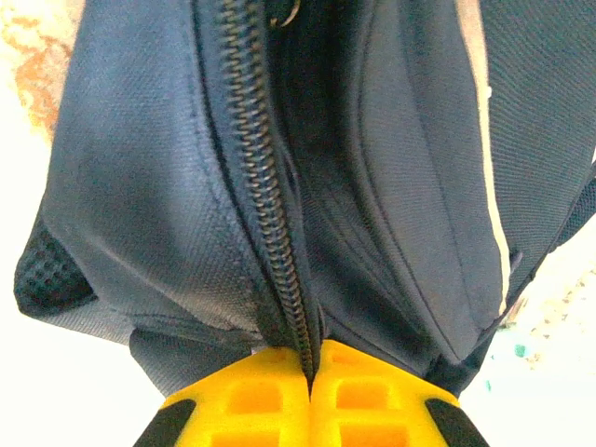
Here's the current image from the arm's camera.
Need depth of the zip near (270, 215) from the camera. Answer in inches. 2.5 in
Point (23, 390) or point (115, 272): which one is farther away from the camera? point (23, 390)
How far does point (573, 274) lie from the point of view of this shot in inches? 26.0 in
